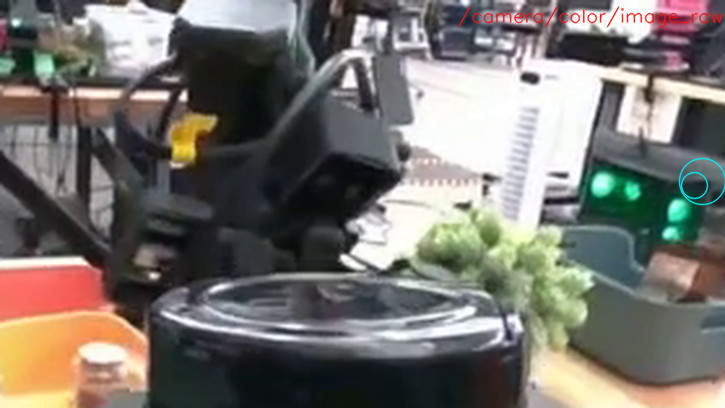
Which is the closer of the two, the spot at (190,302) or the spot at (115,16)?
spot at (190,302)
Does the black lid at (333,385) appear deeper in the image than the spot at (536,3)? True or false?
False.
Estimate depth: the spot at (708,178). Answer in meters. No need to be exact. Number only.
3.9
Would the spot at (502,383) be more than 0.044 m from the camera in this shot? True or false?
True.
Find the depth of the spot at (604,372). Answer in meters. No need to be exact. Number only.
0.8
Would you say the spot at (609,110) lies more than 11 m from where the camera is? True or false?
False.
